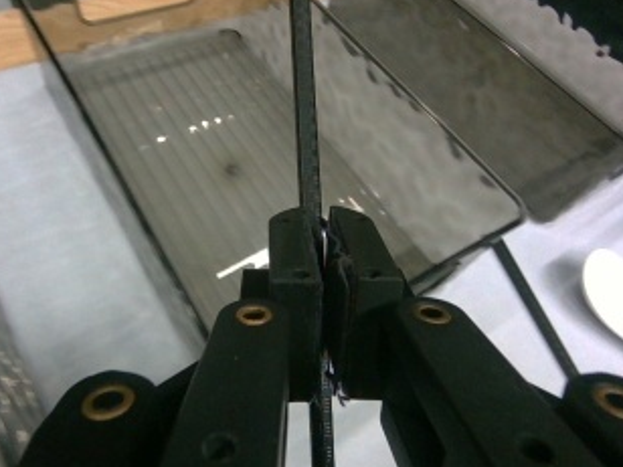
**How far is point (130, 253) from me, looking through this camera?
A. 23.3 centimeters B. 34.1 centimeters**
A.

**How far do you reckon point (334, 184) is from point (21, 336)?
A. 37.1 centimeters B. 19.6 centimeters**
B.

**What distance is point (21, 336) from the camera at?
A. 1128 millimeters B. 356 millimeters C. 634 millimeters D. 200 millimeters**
D.

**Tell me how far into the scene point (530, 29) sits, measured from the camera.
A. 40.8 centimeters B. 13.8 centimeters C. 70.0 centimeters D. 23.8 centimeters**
A.

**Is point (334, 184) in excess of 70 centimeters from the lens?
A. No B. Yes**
A.

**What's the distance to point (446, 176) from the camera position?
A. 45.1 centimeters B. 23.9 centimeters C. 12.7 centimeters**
B.

